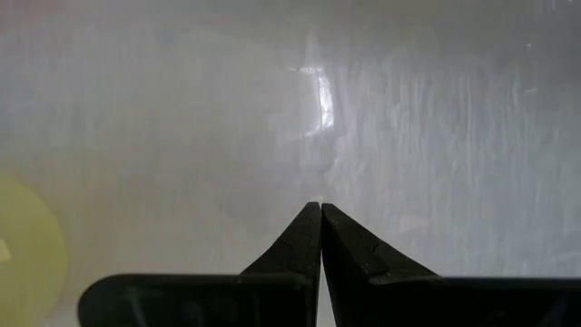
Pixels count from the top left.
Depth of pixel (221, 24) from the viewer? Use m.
0.166 m

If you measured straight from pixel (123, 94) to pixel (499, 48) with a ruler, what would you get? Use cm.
23.9 cm

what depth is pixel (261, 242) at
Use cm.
17.8 cm

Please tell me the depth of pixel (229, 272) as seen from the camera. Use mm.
176 mm

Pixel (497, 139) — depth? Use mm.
201 mm

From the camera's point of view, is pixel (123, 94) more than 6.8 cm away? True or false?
true

